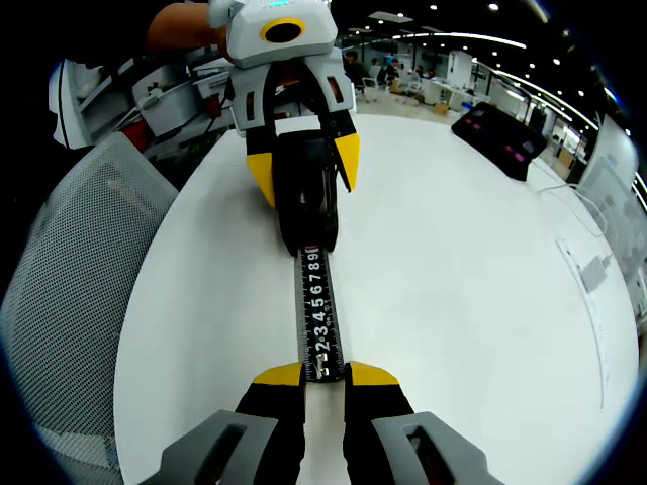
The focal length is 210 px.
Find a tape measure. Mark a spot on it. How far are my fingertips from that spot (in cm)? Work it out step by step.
Where the fingertips would meet: pixel (332, 355), depth ≈ 12.5 cm
Tape measure: pixel (319, 346), depth ≈ 12.5 cm
Forward = object depth - fingertip depth = 12.5 - 12.5 = 0.0 cm
Right of the fingertips ≈ -0.8 cm
Down from the fingertips ≈ -0.7 cm
Straight-line distance = √(forward² + right² + down²) = √(0.0² + (-0.8)² + (-0.7)²) = 1.1 cm
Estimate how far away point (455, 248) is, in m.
0.178
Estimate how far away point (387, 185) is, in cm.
24.3
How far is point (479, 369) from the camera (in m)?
0.111
